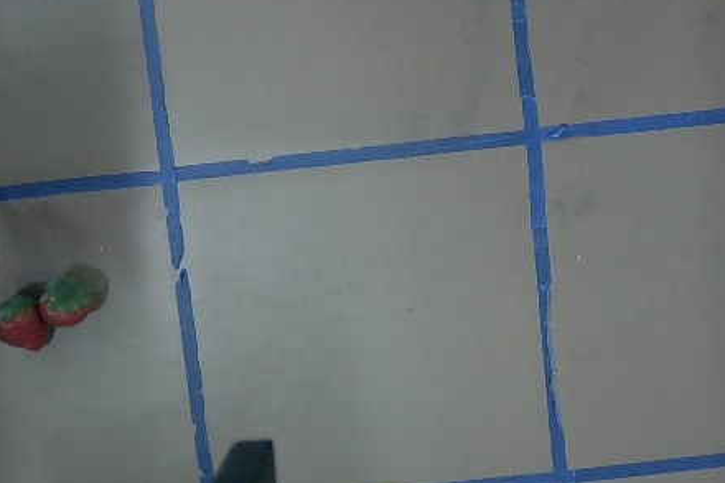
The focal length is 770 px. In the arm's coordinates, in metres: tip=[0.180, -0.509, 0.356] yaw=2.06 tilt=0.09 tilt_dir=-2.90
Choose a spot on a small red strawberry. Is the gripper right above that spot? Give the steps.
Small red strawberry: pixel (20, 325)
Spot straight below the gripper: (458, 254)
Error right in the image ~ -0.283 m
Error up in the image ~ -0.036 m
Image right, in the arm's axes = (cos(yaw), sin(yaw)) = (cos(2.06), sin(2.06)) = (-0.470, 0.883)
Image up, in the arm's axes = (-sin(yaw), cos(yaw)) = (-0.883, -0.470)
Move = error right * image right + error up * image up = -0.283 * (-0.470, 0.883) + (-0.036) * (-0.883, -0.470) = (0.165, -0.233) m
Goal = tip + move = (0.180, -0.509) + (0.165, -0.233) = (0.345, -0.742) m
Length of the move = sqrt(0.165**2 + (-0.233)**2) = 0.286 m
Lined up (within 0.02 m)? 0.286 >= 0.02, so no
